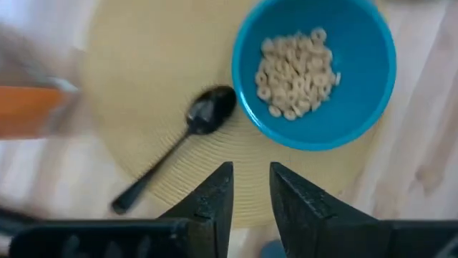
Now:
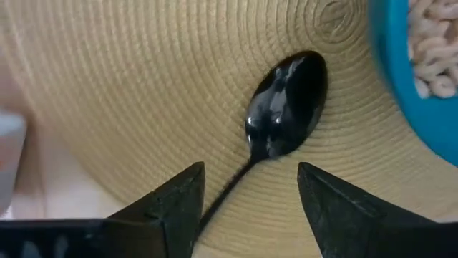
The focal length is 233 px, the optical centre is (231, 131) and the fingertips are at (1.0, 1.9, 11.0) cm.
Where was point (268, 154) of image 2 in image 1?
[197, 132]
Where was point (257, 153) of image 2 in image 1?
[191, 131]
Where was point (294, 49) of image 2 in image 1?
[220, 83]
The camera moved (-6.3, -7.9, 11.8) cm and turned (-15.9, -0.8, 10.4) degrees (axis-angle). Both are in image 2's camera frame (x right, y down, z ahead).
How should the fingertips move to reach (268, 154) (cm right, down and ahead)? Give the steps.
In image 1: (197, 132)
Lens distortion: small
Without the rotation = (197, 132) rotated by (15.9, 0.8, -10.4) degrees = (194, 72)
Disparity in y = 72 - 154 = -82 px
Pixels from centre = 72 - 131 = -59 px
Depth = (focal length * move down - pixels from centre * move ahead) / disparity = (233 * (-7.9) - (-59) * 11.8) / (-82) = (-1840.7 - (-696.2)) / (-82) = -1144.5 / (-82) = 14.0 cm
Right of the camera = (x - centre x) * depth / focal length = (268 - 231) * 14.0 / 233 = 2.2 cm
Down from the camera = (y - centre y) * depth / focal length = (154 - 131) * 14.0 / 233 = 1.4 cm
Offset = (right, down, depth) - fingertips = (2.2, 1.4, 14.0) - (1.0, 1.9, 11.0) = (1.2, -0.5, 3.0) cm
If I closed now, would that point be between the fingertips? no
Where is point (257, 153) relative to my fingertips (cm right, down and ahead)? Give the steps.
In image 1: (191, 131)
Lens distortion: small
Without the rotation = (191, 131) rotated by (15.9, 0.8, -10.4) degrees = (188, 72)
Disparity in y = 72 - 153 = -81 px
Pixels from centre = 72 - 131 = -59 px
Depth = (focal length * move down - pixels from centre * move ahead) / disparity = (233 * (-7.9) - (-59) * 11.8) / (-81) = (-1840.7 - (-696.2)) / (-81) = -1144.5 / (-81) = 14.1 cm
Right of the camera = (x - centre x) * depth / focal length = (257 - 231) * 14.1 / 233 = 1.6 cm
Down from the camera = (y - centre y) * depth / focal length = (153 - 131) * 14.1 / 233 = 1.3 cm
Offset = (right, down, depth) - fingertips = (1.6, 1.3, 14.1) - (1.0, 1.9, 11.0) = (0.6, -0.6, 3.1) cm
If I closed now, would that point be between the fingertips? no
